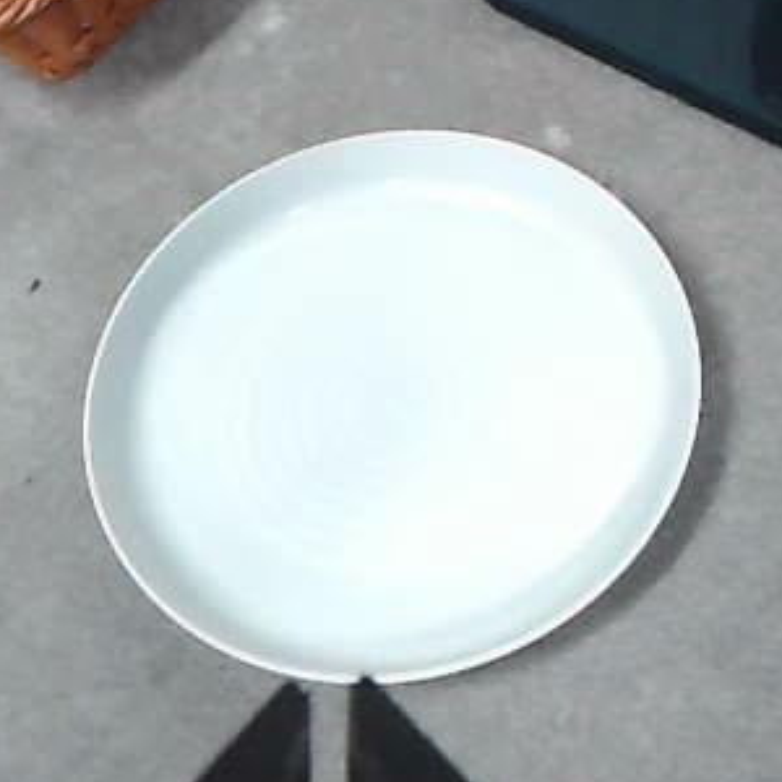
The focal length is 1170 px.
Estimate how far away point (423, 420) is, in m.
0.360
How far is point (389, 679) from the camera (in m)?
0.317
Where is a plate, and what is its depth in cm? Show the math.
Location: (392, 413)
Opposite edges: (87, 406), (697, 406)
Apparent span = 697 − 87 = 610 px
Real span ≈ 18.5 cm
Distance from the camera = focal length × real span ÷ apparent span = 1170 × 18.5 ÷ 610 = 35.5 cm
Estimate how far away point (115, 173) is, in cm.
43.5
